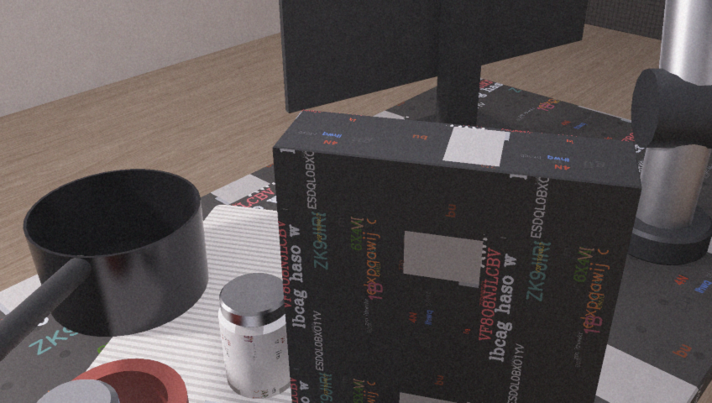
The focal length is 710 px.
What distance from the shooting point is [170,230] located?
0.81 metres

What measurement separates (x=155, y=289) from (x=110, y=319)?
0.169ft

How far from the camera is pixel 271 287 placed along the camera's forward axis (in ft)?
1.96

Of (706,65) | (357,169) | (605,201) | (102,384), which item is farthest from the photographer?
(706,65)

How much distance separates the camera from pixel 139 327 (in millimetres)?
693

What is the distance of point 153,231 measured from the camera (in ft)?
2.70

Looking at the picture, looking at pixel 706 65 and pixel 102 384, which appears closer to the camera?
pixel 102 384

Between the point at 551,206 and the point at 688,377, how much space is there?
37.2cm

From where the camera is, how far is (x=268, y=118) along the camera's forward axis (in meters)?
2.71

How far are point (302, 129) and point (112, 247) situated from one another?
1.606ft

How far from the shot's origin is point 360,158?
0.38 meters

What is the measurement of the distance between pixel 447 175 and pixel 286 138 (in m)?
0.09

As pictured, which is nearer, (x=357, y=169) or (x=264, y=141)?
(x=357, y=169)

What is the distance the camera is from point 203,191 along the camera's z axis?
2236 millimetres

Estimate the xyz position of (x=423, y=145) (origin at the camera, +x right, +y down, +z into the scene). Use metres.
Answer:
(0.037, -0.030, 0.387)

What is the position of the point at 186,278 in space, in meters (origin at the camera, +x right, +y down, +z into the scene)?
(-0.168, 0.076, 0.709)

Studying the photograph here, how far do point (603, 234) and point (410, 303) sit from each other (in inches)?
4.60

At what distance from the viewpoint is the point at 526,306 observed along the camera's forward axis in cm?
39.8

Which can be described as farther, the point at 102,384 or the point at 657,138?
the point at 657,138

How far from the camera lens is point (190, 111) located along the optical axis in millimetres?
2774

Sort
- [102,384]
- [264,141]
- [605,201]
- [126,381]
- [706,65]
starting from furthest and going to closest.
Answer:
[264,141], [706,65], [126,381], [102,384], [605,201]

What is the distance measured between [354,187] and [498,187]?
7.7 centimetres

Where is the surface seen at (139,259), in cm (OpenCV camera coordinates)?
(-19.9, 5.4, 65.7)
